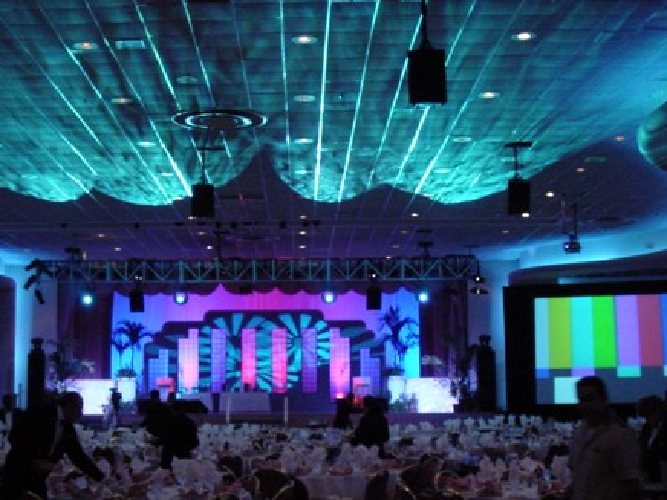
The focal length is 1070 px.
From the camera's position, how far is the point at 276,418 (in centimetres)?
2377

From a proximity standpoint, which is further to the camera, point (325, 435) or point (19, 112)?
point (325, 435)

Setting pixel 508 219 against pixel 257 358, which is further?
pixel 257 358

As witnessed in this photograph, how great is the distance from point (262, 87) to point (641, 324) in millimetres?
15509

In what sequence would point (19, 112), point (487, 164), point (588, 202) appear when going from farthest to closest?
point (588, 202) > point (487, 164) > point (19, 112)

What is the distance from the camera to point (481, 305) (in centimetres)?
2553

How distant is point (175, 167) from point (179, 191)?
1785 millimetres

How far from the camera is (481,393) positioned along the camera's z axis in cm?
2403

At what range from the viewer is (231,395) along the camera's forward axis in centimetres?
2617

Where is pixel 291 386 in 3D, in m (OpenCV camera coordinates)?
(-1.06, 3.42, 26.90)

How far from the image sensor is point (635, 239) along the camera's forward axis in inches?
866

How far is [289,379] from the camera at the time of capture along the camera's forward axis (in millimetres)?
26963

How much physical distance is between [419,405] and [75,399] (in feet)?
59.0

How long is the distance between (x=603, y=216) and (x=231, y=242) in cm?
723

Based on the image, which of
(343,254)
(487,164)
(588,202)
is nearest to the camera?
(487,164)

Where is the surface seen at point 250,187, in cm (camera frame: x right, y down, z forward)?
(-122, -92, 1571)

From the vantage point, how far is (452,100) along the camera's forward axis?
450 inches

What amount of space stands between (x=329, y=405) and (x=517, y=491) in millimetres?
18741

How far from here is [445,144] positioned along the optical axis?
13376mm

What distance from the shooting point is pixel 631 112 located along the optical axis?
12.1 m

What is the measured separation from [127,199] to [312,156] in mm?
4079

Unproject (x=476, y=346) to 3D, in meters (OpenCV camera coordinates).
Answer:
(3.24, 2.20, 24.68)

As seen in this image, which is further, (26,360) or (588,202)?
(26,360)
